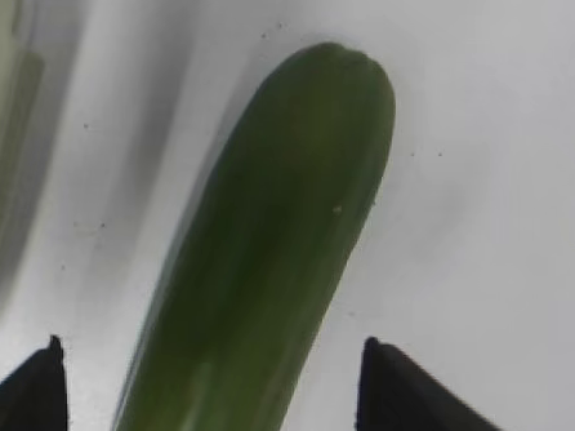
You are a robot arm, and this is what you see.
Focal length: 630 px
Q: my fingertips and the cucumber: how far apart?
A: 0.030 m from the fingertips.
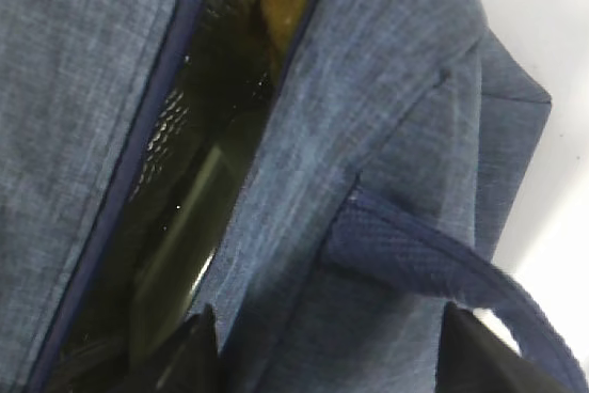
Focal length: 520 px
Q: my fingertips and the loop handle near (446, 266): how far apart?
A: 0.034 m from the fingertips.
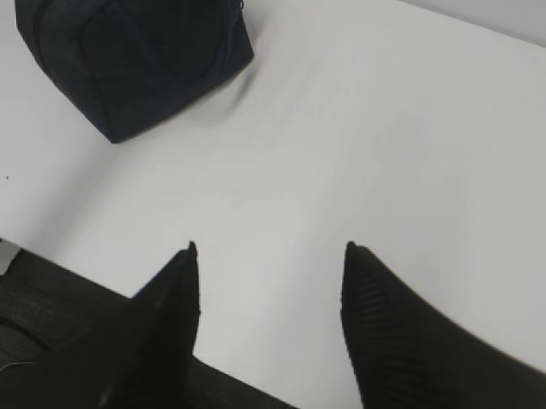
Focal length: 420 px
Q: my fingertips and the lunch bag near (137, 60): how far apart?
A: 0.368 m from the fingertips.
